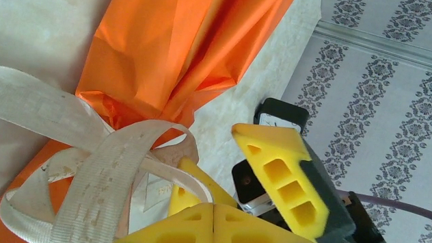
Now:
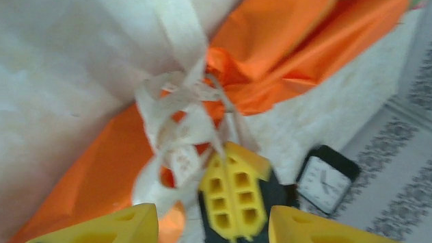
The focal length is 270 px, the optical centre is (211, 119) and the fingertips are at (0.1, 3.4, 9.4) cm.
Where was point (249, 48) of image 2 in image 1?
[133, 78]
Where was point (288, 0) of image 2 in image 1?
[163, 19]
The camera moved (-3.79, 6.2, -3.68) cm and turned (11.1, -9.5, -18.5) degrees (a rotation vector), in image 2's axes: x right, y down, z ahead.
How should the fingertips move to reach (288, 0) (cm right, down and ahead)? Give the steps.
In image 1: (163, 19)
Lens distortion: small
Without the rotation = (163, 19) rotated by (-11.1, 9.5, 18.5) degrees = (233, 73)
Disparity in y = 73 - 0 = 73 px
Pixels from centre = 73 - 119 = -46 px
Depth = (focal length * move down - pixels from centre * move ahead) / disparity = (270 * 6.2 - (-46) * (-3.68)) / 73 = (1674 - 169.28) / 73 = 1504.72 / 73 = 20.6 cm
Right of the camera = (x - centre x) * depth / focal length = (288 - 211) * 20.6 / 270 = 5.9 cm
Down from the camera = (y - centre y) * depth / focal length = (0 - 119) * 20.6 / 270 = -9.1 cm
Offset = (right, down, depth) - fingertips = (5.9, -9.1, 20.6) - (0.1, 3.4, 9.4) = (5.8, -12.5, 11.2) cm
Would closing now pinch that exact spot? no
